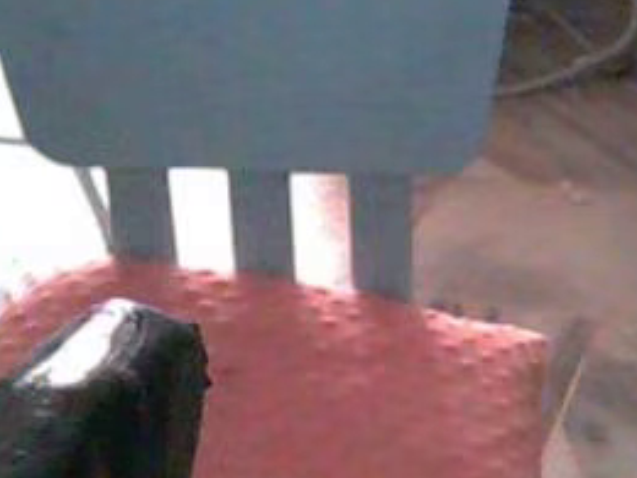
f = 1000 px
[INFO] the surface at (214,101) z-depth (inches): 28.0
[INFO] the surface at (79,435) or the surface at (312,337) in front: surface at (79,435)
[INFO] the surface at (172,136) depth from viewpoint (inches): 28.6
